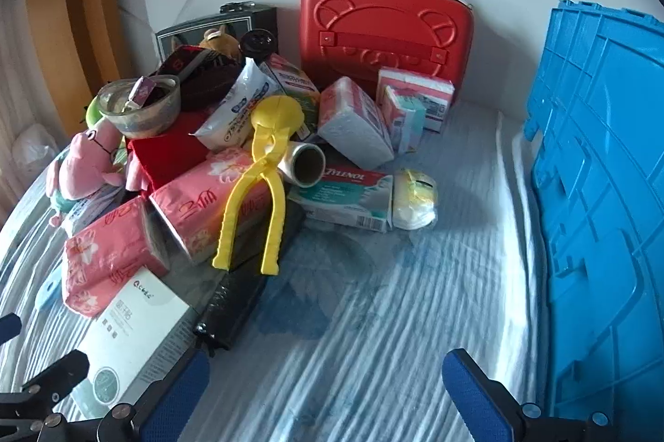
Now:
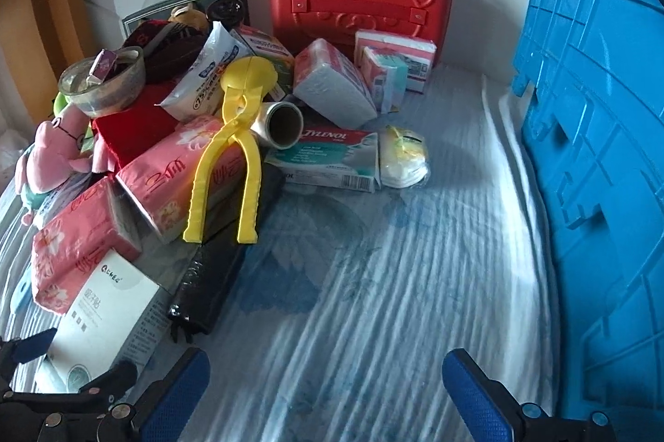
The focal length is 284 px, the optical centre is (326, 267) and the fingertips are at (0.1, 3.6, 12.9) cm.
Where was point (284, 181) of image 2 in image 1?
[304, 217]
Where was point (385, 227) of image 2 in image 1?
[392, 266]
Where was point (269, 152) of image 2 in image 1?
[292, 188]
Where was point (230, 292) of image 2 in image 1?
[251, 315]
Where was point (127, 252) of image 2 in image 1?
[158, 269]
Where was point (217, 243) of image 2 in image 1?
[243, 272]
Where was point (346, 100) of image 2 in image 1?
[366, 142]
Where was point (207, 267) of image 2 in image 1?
[233, 293]
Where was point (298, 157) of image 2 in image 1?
[319, 195]
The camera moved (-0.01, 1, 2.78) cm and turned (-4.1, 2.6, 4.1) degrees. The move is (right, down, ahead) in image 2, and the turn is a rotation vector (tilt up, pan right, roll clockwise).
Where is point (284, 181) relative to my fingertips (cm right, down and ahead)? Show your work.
Match in image 1: (304, 217)
Lens distortion: too large to triangulate
Estimated depth ≈ 23.7 cm
Right of the camera ≈ -3.7 cm
Down from the camera ≈ -7.5 cm
From the fingertips = (right, down, depth) − fingertips = (-3.7, -7.5, 23.7) − (0.1, 3.6, 12.9) = (-3.8, -11.1, 10.8) cm
Between the fingers? no
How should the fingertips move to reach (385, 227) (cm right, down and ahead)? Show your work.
Match in image 1: (392, 266)
Lens distortion: small
With the camera's turn undone = (392, 266) rotated by (4.1, -2.6, -4.1) degrees = (378, 242)
Parallax in y = 242 − 227 = 15 px
Pixels from centre = 242 − 267 = -25 px
Depth = (focal length × move down − pixels from centre × move ahead) / parallax = (284 × 1 − (-25) × 2.78) / 15 = (284 − (-69.5)) / 15 = 353.5 / 15 = 23.6 cm
Right of the camera = (x − centre x) × depth / focal length = (385 − 326) × 23.6 / 284 = 4.9 cm
Down from the camera = (y − centre y) × depth / focal length = (227 − 267) × 23.6 / 284 = -3.3 cm
From the fingertips = (right, down, depth) − fingertips = (4.9, -3.3, 23.6) − (0.1, 3.6, 12.9) = (4.8, -6.9, 10.7) cm
Between the fingers? no
